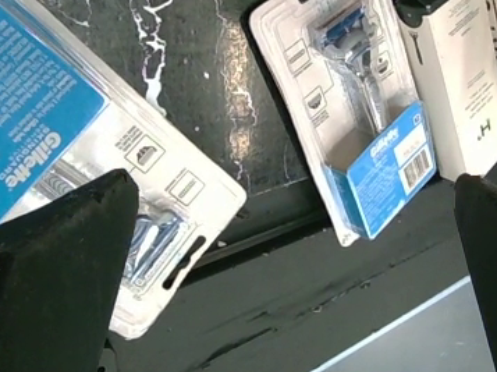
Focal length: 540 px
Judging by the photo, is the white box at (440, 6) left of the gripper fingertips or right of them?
right
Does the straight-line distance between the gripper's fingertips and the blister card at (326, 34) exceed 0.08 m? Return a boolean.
true
